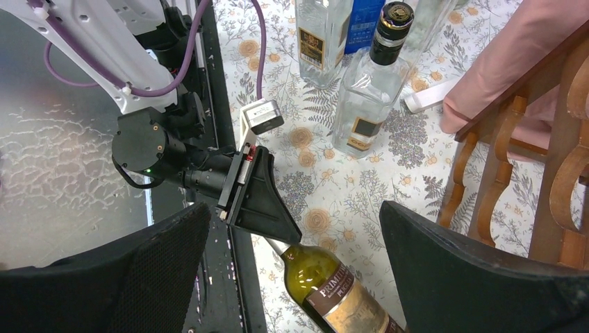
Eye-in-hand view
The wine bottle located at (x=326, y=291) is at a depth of 32.9 cm.
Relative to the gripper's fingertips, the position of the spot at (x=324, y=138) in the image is higher.
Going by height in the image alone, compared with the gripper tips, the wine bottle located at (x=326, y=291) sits lower.
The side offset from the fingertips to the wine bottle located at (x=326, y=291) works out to 3.2 cm right.
